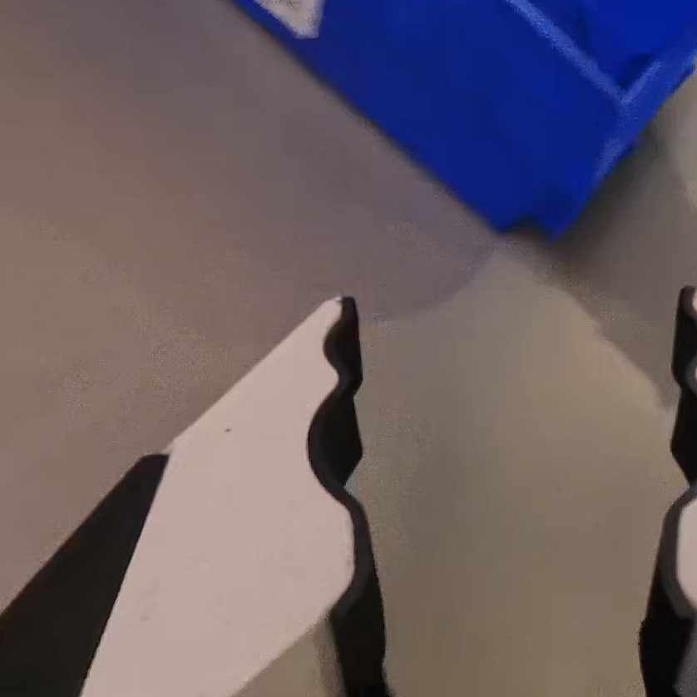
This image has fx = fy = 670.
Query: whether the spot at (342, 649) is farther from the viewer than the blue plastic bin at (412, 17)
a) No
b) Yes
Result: a
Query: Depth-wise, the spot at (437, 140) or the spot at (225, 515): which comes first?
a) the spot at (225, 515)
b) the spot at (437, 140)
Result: a
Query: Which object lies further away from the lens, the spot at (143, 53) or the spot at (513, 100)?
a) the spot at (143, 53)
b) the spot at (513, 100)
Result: a
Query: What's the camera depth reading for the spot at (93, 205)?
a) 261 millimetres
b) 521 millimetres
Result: a
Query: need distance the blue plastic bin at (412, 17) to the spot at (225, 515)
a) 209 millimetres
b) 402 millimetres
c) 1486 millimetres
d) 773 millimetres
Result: a
